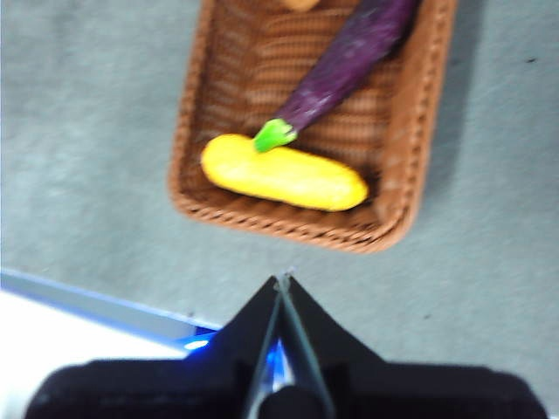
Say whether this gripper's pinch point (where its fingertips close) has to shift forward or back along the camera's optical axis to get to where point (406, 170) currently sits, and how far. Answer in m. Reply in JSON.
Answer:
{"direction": "forward", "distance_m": 0.124}

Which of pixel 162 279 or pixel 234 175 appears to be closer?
pixel 234 175

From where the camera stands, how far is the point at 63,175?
43.4 cm

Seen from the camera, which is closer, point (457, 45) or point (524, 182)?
point (524, 182)

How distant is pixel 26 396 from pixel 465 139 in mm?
515

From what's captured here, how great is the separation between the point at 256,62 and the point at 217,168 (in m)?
0.116

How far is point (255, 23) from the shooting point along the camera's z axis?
35.2cm

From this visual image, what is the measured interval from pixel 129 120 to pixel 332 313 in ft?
0.928

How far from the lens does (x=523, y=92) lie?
0.298 m

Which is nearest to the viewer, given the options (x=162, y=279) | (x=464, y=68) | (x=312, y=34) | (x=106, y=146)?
(x=464, y=68)

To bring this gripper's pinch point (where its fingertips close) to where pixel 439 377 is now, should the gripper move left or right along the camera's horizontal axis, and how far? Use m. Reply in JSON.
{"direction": "right", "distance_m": 0.022}

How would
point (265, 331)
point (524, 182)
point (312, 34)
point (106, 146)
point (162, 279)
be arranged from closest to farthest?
point (265, 331), point (524, 182), point (312, 34), point (162, 279), point (106, 146)

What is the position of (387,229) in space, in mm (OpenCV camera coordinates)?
(66, 14, 258)

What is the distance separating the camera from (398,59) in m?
0.318

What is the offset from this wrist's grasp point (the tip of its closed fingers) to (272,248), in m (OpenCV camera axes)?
(-0.013, 0.010, 0.216)

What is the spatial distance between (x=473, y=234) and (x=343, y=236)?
0.107 metres

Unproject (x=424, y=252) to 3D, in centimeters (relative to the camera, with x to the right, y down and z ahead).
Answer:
(10.8, 3.5, 30.9)

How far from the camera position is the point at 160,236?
38.8cm

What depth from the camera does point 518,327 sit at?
0.285m

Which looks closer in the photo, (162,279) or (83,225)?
(162,279)

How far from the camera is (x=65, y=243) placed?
1.396ft

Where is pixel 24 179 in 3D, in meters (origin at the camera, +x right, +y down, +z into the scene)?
(-0.299, -0.033, 0.453)

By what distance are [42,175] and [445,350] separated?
445 millimetres

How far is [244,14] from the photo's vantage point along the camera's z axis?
342mm

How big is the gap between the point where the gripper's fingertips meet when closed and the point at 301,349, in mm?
44

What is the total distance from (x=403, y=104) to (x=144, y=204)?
263 mm

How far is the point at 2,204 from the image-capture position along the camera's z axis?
1.515 ft
